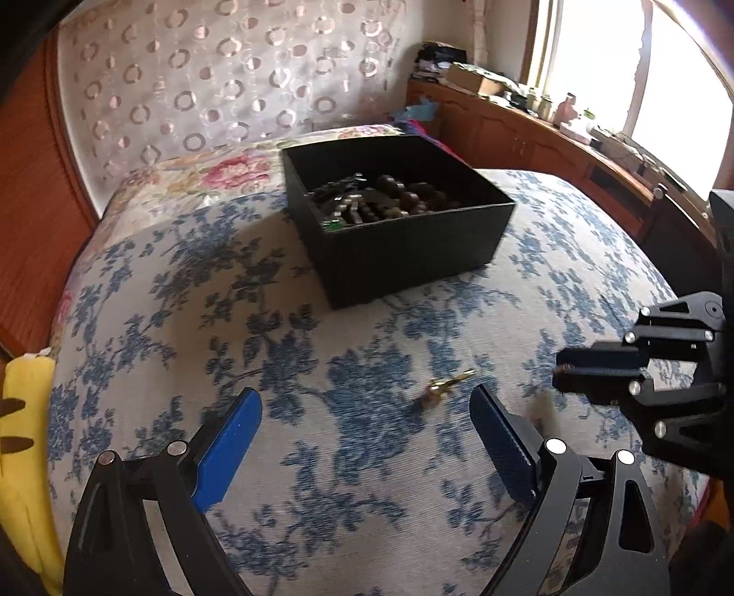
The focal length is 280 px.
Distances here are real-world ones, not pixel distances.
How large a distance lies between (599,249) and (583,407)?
22.0 centimetres

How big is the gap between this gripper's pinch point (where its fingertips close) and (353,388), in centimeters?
1.2

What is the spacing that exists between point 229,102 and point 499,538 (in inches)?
83.99

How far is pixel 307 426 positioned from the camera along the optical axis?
0.126 meters

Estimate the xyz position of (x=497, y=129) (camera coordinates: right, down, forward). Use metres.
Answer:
(0.731, -1.024, 1.210)

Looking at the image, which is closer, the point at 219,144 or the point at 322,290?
the point at 322,290

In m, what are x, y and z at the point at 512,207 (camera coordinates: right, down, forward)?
(0.095, -0.068, 0.157)

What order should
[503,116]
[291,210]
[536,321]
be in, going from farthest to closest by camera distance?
[503,116] → [291,210] → [536,321]

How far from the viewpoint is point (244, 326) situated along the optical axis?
158 mm

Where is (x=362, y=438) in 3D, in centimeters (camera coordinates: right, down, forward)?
(-0.2, 5.9, 12.4)

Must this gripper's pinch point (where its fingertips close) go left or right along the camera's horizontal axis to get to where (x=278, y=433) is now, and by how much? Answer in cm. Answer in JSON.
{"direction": "left", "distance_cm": 4.2}

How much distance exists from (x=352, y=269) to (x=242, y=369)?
80mm

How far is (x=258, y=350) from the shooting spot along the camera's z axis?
0.489 feet

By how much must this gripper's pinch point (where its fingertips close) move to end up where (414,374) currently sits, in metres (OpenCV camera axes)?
(0.025, -0.002, 0.015)

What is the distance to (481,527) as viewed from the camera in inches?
3.78

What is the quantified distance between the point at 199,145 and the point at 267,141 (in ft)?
2.770

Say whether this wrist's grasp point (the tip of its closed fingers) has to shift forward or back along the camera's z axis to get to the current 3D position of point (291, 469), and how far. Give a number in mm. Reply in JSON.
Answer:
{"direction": "back", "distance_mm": 18}

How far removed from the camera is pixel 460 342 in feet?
0.521

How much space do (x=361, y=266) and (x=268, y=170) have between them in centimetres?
95.5

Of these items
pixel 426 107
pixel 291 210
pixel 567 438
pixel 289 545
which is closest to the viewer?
pixel 289 545

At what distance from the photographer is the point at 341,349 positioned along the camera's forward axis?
15.3 centimetres

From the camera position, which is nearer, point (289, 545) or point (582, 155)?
point (289, 545)

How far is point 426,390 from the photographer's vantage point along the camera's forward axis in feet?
0.455

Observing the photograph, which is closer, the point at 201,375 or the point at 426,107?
the point at 201,375

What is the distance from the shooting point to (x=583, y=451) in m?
0.115

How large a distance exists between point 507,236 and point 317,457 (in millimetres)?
232

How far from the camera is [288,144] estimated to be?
103.0cm
